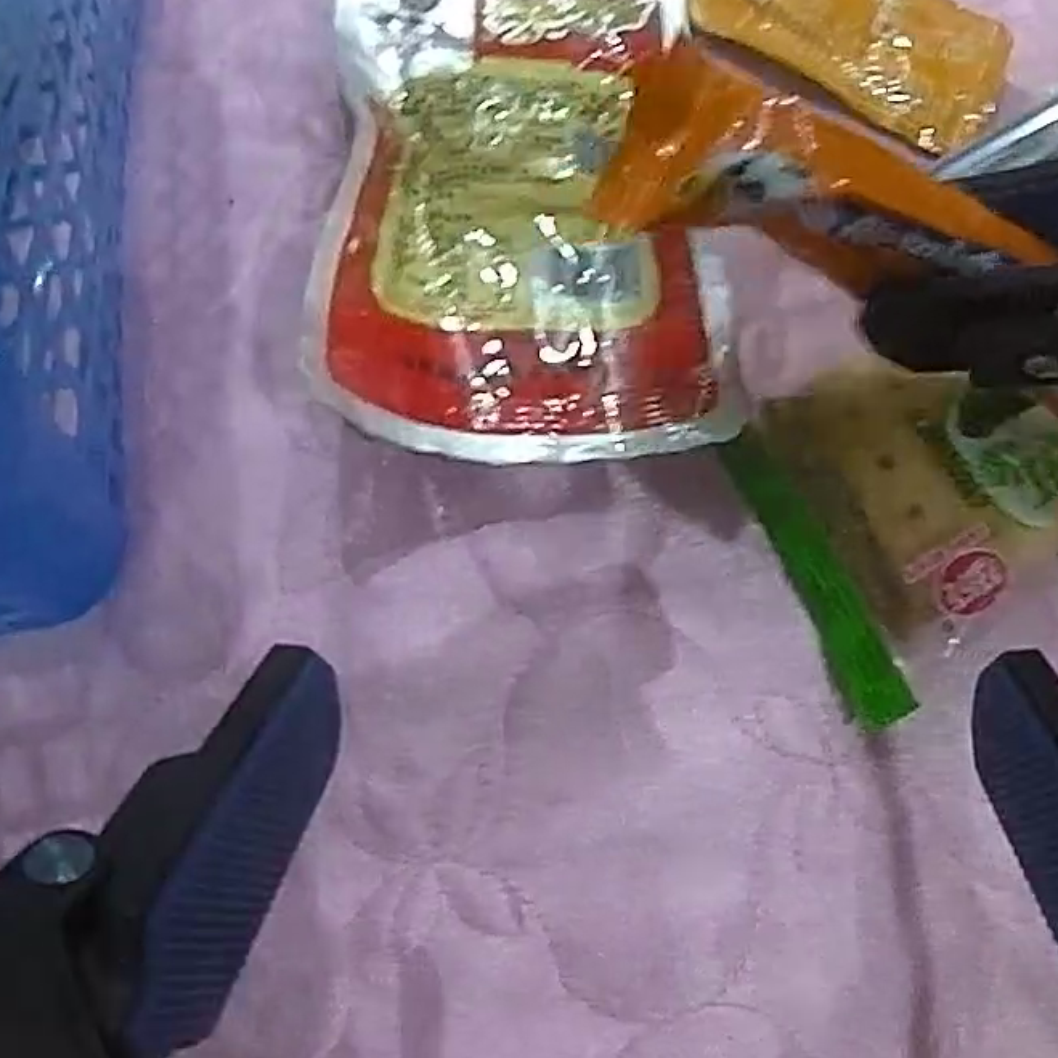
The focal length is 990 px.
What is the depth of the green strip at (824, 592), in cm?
17.8
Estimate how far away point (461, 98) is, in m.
0.201
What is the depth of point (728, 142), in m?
0.133
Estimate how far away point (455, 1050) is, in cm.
12.7
